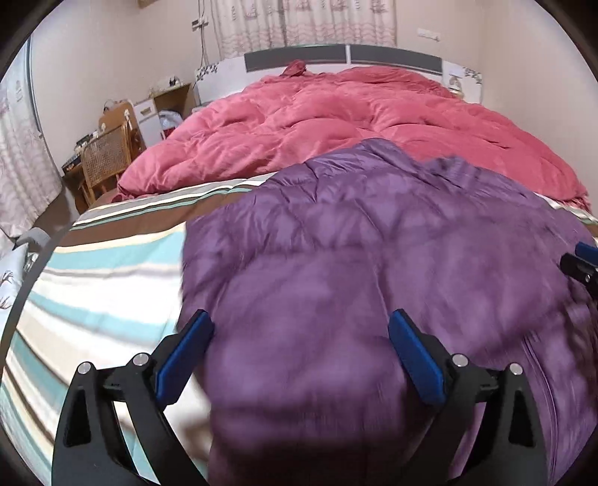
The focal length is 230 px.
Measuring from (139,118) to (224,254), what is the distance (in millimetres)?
1868

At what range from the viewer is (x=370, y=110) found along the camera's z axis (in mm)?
551

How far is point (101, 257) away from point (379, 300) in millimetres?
342

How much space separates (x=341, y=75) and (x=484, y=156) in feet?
4.836

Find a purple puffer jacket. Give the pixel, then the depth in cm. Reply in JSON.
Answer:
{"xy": [373, 231], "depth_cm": 15.7}

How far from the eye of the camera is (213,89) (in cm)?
170.8

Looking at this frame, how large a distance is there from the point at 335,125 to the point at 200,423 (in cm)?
53.6

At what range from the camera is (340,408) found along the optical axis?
0.257 feet

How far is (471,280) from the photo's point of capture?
10.1 cm

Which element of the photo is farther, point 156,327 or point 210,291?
point 156,327

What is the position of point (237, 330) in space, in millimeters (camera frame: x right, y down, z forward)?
(-31, 40, 109)

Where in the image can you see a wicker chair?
(107, 156)

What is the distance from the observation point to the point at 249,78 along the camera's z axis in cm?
163.7

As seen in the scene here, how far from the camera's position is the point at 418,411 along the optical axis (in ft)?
0.236

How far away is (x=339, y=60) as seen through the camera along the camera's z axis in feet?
4.838

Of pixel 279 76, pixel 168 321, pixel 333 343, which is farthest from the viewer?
pixel 279 76

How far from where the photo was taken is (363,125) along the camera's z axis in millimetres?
535

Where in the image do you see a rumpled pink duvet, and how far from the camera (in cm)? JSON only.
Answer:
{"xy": [336, 124], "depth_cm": 45.9}

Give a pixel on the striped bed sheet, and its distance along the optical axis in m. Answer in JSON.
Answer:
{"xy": [105, 283], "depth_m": 0.199}

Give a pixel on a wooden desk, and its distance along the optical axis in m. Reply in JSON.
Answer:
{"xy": [168, 100], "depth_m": 1.605}

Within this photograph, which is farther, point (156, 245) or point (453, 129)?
point (453, 129)

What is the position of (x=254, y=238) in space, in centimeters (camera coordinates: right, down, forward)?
(-3.2, -0.9, 16.4)
